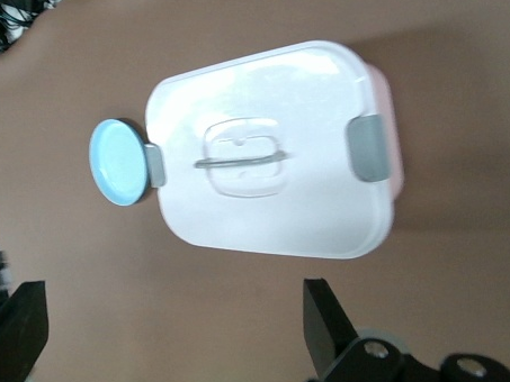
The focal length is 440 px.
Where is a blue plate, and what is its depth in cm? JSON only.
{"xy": [117, 156], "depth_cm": 91.6}
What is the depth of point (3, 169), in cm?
129.8
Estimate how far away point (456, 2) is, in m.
0.498
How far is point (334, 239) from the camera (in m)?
0.467
